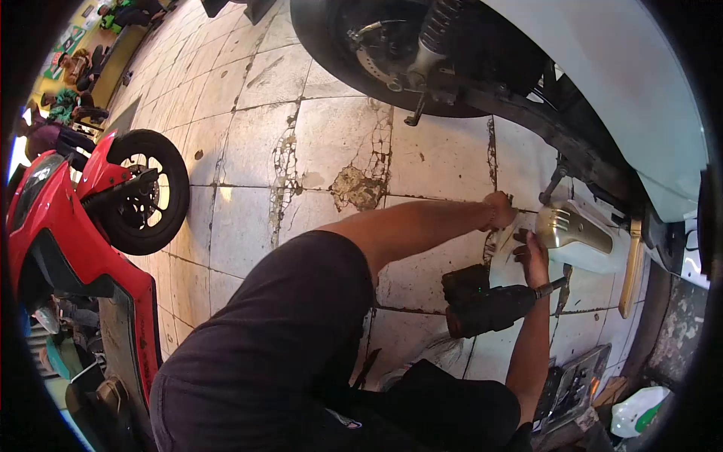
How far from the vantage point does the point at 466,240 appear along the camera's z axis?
567mm

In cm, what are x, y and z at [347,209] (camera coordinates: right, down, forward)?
(-4.1, -3.7, 61.8)

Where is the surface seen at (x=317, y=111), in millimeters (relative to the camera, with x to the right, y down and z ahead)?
(-139, -347, 654)

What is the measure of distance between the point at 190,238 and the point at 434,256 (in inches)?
34.59

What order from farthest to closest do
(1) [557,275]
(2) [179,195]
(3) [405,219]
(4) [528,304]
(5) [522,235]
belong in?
(2) [179,195] > (1) [557,275] > (5) [522,235] > (4) [528,304] > (3) [405,219]

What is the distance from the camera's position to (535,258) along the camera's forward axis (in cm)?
39.7

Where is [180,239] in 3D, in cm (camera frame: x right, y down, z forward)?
(-76.2, 6.7, 75.2)

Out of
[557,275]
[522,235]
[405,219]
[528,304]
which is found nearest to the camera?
[405,219]

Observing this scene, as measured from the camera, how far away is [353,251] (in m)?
0.220

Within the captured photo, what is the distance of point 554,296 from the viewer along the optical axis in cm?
50.7

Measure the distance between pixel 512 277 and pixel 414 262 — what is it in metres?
0.285

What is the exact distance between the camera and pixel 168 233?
2.146ft

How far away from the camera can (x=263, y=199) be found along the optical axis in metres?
0.673

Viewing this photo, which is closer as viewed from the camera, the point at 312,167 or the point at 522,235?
the point at 522,235

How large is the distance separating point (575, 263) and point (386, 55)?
76.7cm

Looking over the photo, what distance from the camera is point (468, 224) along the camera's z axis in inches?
13.47

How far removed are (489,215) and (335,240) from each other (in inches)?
11.36

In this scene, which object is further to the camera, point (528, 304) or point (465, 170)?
point (465, 170)

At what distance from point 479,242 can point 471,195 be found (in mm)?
124

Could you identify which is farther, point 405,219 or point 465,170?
point 465,170

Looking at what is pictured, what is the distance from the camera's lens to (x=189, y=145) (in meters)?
0.766

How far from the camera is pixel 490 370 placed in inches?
20.11

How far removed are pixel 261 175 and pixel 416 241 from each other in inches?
22.81
